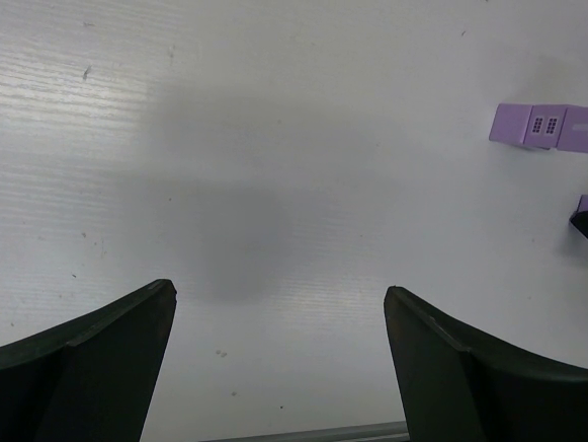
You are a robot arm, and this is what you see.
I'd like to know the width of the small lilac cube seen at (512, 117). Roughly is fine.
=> 25 mm
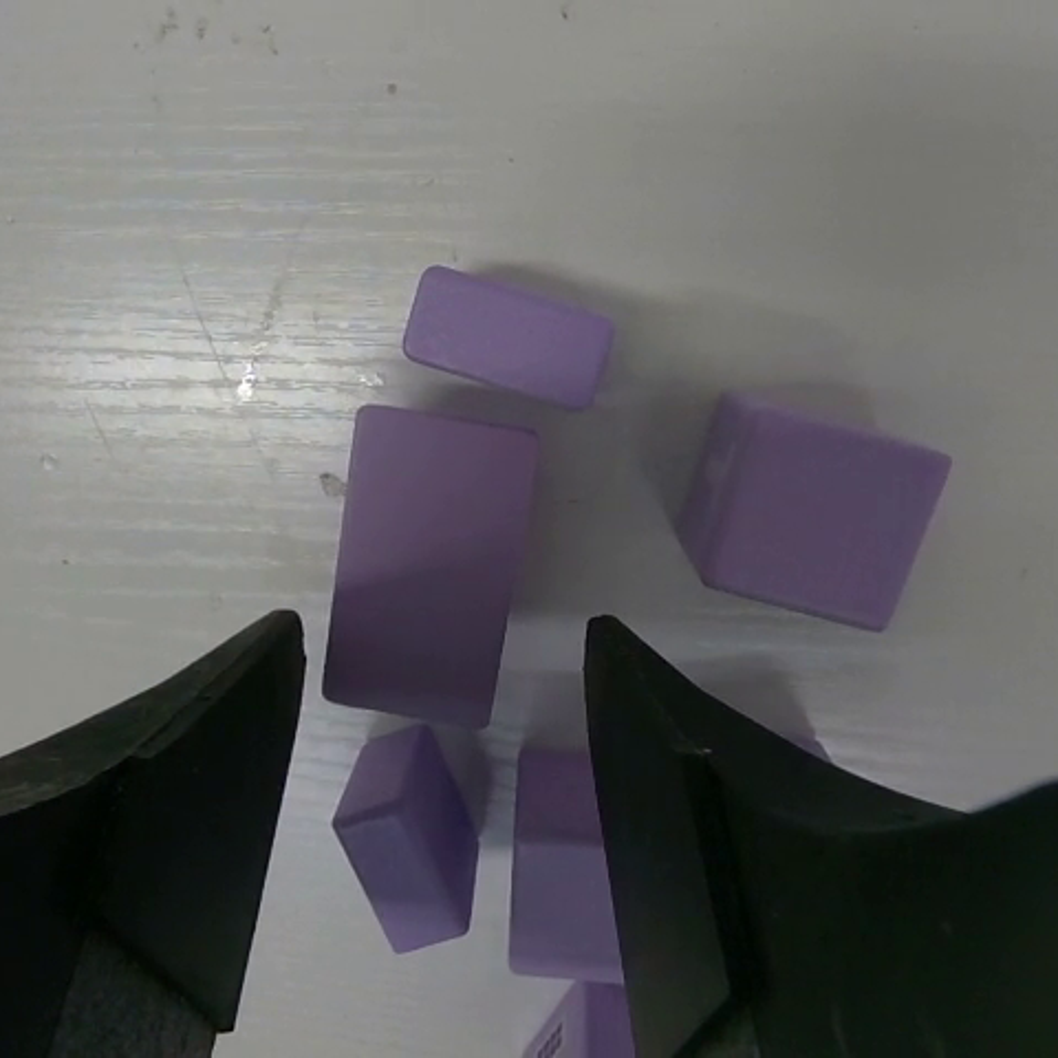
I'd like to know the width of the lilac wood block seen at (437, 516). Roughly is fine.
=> 26 mm
